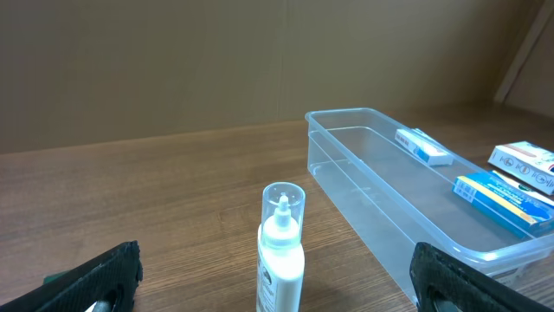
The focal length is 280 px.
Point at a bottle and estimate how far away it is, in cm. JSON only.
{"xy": [280, 230], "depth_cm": 18.7}
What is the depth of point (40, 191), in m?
0.41
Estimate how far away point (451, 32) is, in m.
0.71
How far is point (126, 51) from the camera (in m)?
0.49
